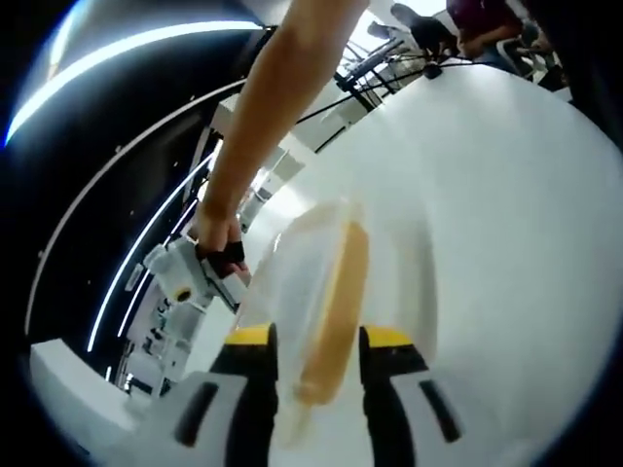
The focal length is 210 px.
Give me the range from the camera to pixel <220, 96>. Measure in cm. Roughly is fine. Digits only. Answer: 351
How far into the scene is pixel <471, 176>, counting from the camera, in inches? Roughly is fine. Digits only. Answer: 6
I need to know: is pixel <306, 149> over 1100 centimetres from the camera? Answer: nope
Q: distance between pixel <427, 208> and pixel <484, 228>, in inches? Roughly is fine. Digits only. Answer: 3
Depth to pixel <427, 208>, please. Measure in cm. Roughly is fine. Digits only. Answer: 19
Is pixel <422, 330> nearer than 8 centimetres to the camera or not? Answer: nope
